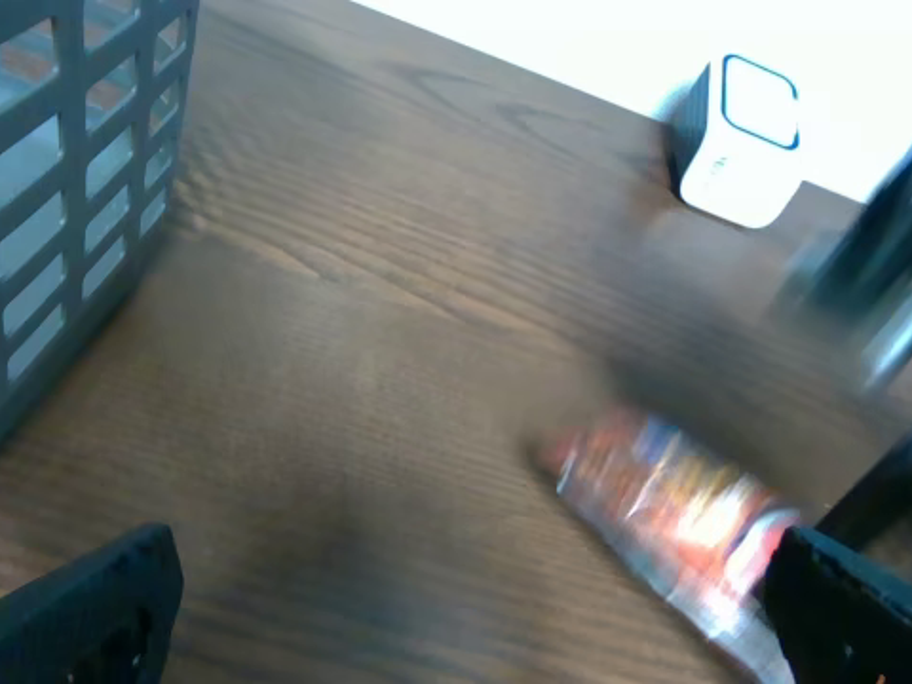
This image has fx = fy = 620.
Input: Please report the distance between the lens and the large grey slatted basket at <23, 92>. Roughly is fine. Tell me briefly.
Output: Depth: 127 millimeters.
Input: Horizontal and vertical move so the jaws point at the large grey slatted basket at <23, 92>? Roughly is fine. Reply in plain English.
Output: 92 millimeters left and 63 millimeters up to line up with the large grey slatted basket at <23, 92>.
